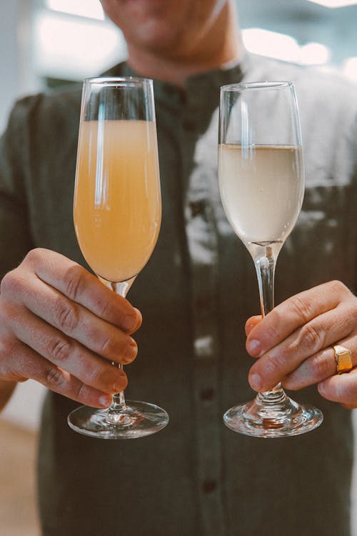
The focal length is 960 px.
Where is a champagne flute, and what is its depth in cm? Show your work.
Location: (116, 217)
Edges: (116, 80), (119, 437)
Apparent size = √((119 - 116)² + (437 - 80)²) = 357 px
True size ≈ 21.7 cm
Distance from the camera = focal length × true size / apparent size = 960 × 21.7 / 357 = 58.4 cm
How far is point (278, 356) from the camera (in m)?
0.572
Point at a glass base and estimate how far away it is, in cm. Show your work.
Location: (273, 417)
Edges: (223, 417), (323, 417)
Apparent size = 323 - 223 = 100 px
True size ≈ 6.1 cm
Distance from the camera = focal length × true size / apparent size = 960 × 6.1 / 100 = 58.6 cm
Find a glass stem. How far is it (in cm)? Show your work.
Location: (265, 307)
Edges: (265, 246), (273, 403)
Apparent size = √((273 - 265)² + (403 - 246)²) = 157 px
True size ≈ 9.8 cm
Distance from the camera = focal length × true size / apparent size = 960 × 9.8 / 157 = 59.9 cm
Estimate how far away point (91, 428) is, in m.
0.584
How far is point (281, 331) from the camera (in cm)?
57.2
